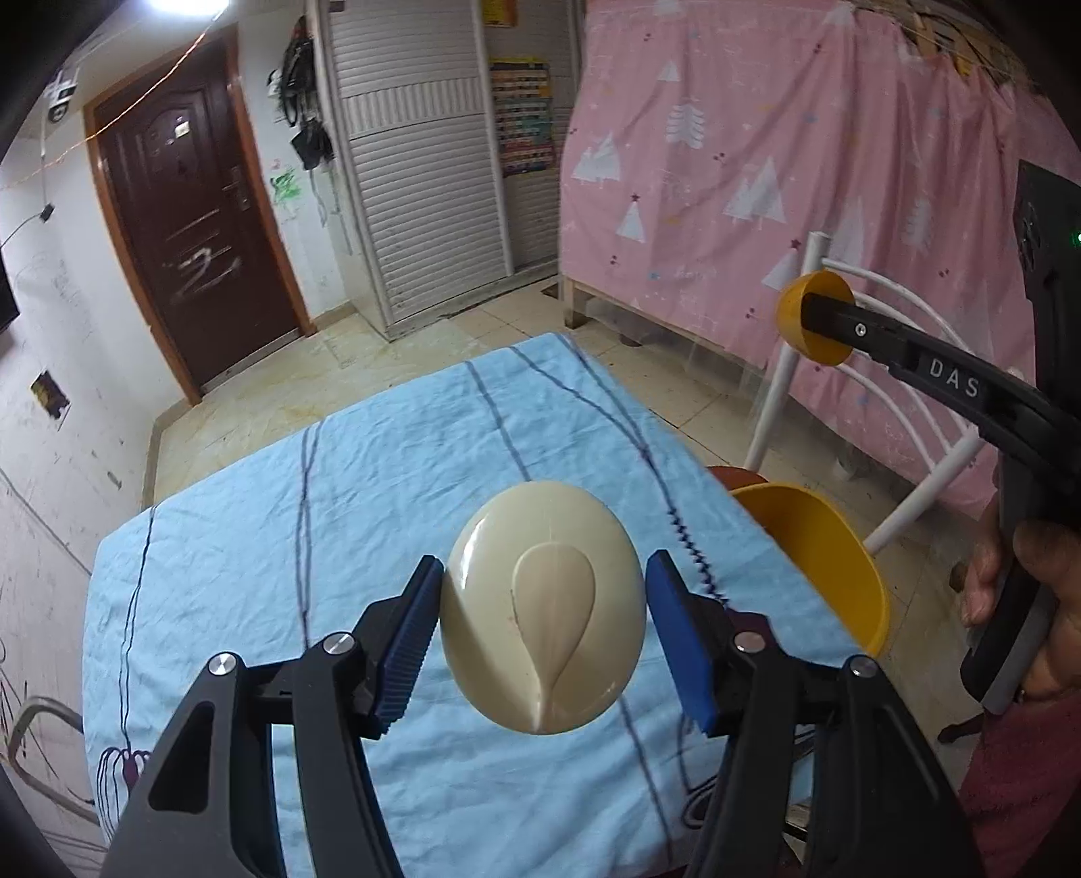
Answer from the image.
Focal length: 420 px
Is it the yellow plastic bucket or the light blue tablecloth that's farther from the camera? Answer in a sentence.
Of the pair the yellow plastic bucket and the light blue tablecloth, the one farther out is the yellow plastic bucket.
